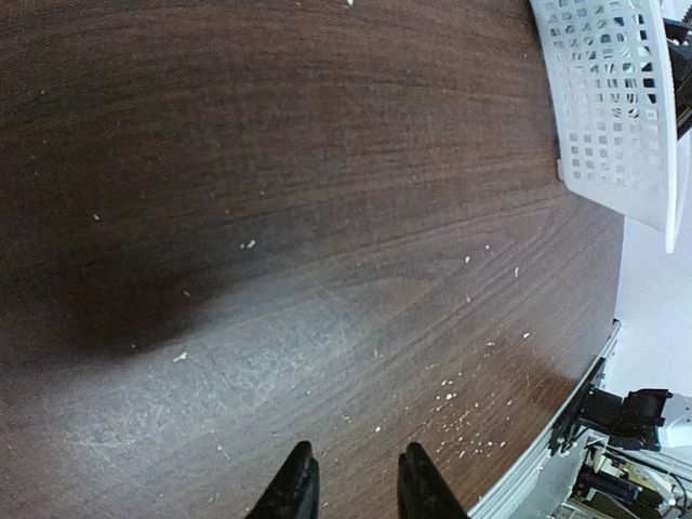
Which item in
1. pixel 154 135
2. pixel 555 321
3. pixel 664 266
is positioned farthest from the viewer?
pixel 664 266

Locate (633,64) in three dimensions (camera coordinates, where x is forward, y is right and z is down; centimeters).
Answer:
(16.6, 18.5, -13.7)

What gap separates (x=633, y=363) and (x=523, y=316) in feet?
1.81

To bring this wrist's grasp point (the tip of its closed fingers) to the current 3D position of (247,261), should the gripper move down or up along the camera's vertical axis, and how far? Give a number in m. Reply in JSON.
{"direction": "up", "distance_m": 0.056}

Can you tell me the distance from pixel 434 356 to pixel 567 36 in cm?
25.0

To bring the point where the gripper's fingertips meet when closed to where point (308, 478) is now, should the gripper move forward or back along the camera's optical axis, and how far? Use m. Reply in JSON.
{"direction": "back", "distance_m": 0.020}

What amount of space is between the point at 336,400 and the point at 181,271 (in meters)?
0.10

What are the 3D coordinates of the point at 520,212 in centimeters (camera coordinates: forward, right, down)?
(23.8, 11.7, -4.1)

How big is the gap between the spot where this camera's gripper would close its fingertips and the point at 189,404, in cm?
6.9

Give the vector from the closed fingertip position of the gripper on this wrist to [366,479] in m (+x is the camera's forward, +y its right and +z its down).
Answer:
(0.098, 0.005, 0.070)

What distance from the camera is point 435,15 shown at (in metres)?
0.16

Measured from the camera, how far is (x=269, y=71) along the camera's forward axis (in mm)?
116

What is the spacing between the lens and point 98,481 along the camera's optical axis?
10.0 cm

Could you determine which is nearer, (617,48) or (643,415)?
(617,48)

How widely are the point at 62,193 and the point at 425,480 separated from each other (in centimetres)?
12.6

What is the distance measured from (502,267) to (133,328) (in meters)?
0.22

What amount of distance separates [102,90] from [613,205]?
0.32m

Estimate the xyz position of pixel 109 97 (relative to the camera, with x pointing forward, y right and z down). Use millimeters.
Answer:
(86, -76, -53)

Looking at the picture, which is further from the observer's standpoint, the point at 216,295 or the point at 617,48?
the point at 617,48

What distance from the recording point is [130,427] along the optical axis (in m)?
0.11

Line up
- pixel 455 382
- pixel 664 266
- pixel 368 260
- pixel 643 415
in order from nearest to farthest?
pixel 368 260, pixel 455 382, pixel 643 415, pixel 664 266

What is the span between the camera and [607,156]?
22.1 centimetres

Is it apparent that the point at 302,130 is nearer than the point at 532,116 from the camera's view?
Yes

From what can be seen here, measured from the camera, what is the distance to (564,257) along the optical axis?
310 millimetres

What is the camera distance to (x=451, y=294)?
0.20 m

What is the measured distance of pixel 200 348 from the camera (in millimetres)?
121

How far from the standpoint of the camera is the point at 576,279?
346 mm
